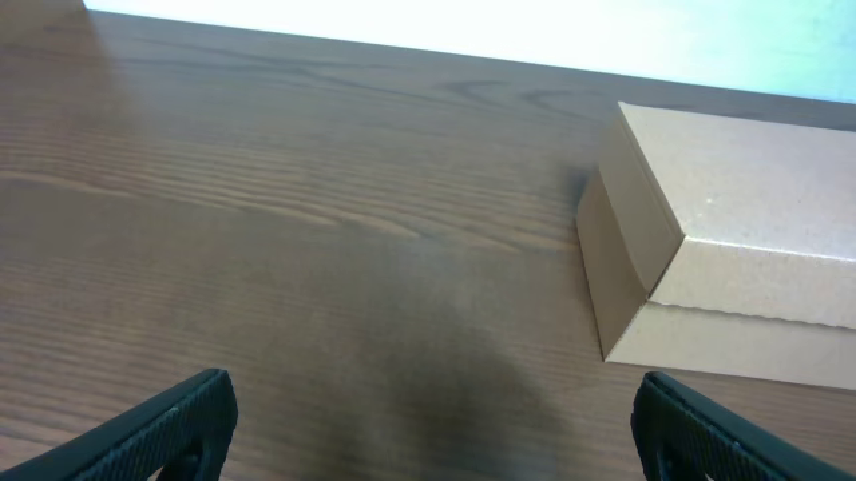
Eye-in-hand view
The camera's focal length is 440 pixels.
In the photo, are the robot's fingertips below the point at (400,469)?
No.
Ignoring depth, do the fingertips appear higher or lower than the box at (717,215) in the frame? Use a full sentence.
In the frame, the fingertips appear lower than the box at (717,215).
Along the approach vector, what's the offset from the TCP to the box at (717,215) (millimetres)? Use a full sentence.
The forward offset of the box at (717,215) from the gripper's fingertips along the tool axis is 112 mm.
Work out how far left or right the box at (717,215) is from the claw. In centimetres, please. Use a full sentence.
The lateral move that lines the hand up with the box at (717,215) is 13.1 cm right.
